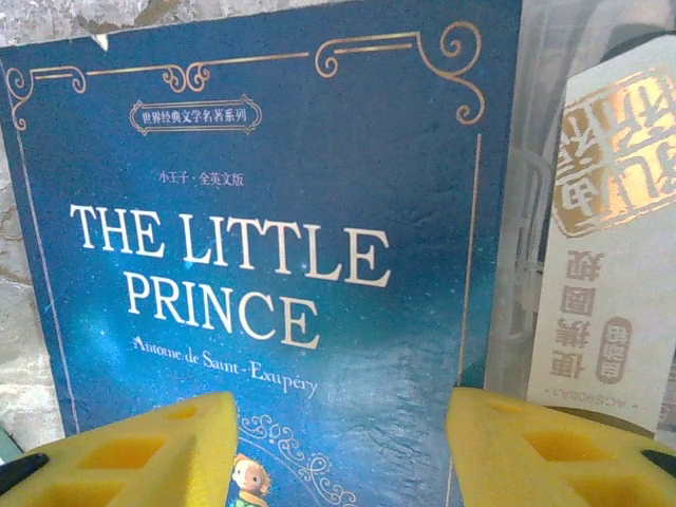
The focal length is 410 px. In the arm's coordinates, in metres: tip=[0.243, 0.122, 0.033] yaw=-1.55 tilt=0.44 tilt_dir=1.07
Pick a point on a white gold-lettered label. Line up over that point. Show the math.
White gold-lettered label: pixel (613, 263)
Going straight down, the gripper lands at: (359, 386)
Error right in the image ≈ 0.051 m
Error up in the image ≈ 0.035 m
Image right, in the arm's axes = (cos(yaw), sin(yaw)) = (cos(-1.55), sin(-1.55)) = (0.021, -1.000)
Image up, in the arm's axes = (-sin(yaw), cos(yaw)) = (1.000, 0.021)
Move = error right · image right + error up · image up = 0.051 · (0.021, -1.000) + 0.035 · (1.000, 0.021) = (0.036, -0.050) m
New position = tip + move = (0.243, 0.122) + (0.036, -0.050) = (0.279, 0.072) m
Distance to move = √(0.036² + (-0.050)²) = 0.062 m
Lined up to begin with (within 0.02 m)? 0.062 ≥ 0.02, so no
